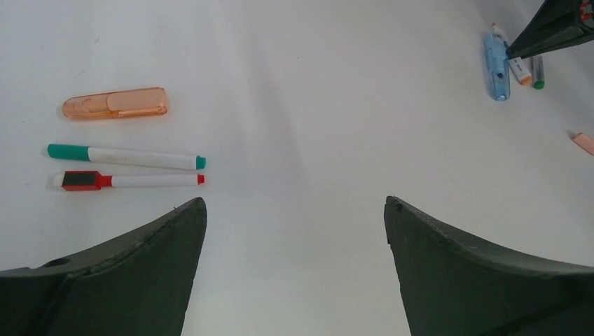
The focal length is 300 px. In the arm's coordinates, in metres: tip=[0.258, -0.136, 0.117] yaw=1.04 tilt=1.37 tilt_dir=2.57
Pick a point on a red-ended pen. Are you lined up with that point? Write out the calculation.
Red-ended pen: at (77, 181)
Going straight down, the gripper lands at: (272, 252)
Offset right in the image ≈ -0.155 m
Offset up in the image ≈ 0.046 m
Image right, in the arm's axes = (cos(yaw), sin(yaw)) = (cos(1.04), sin(1.04)) = (0.506, 0.862)
Image up, in the arm's axes = (-sin(yaw), cos(yaw)) = (-0.862, 0.506)
Move = offset right · image right + offset up · image up = -0.155 · (0.506, 0.862) + 0.046 · (-0.862, 0.506) = (-0.118, -0.110) m
Goal = tip + move = (0.258, -0.136) + (-0.118, -0.110) = (0.140, -0.246) m
Distance to move = √((-0.118)² + (-0.110)²) = 0.161 m
Lined up (within 0.02 m)? 0.161 ≥ 0.02, so no
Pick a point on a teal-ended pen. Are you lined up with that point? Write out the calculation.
Teal-ended pen: at (66, 152)
Going straight down, the gripper lands at: (272, 252)
Offset right in the image ≈ -0.171 m
Offset up in the image ≈ 0.072 m
Image right, in the arm's axes = (cos(yaw), sin(yaw)) = (cos(1.04), sin(1.04)) = (0.506, 0.862)
Image up, in the arm's axes = (-sin(yaw), cos(yaw)) = (-0.862, 0.506)
Move = offset right · image right + offset up · image up = -0.171 · (0.506, 0.862) + 0.072 · (-0.862, 0.506) = (-0.149, -0.111) m
Goal = tip + move = (0.258, -0.136) + (-0.149, -0.111) = (0.109, -0.247) m
Distance to move = √((-0.149)² + (-0.111)²) = 0.186 m
Lined up (within 0.02 m)? 0.186 ≥ 0.02, so no
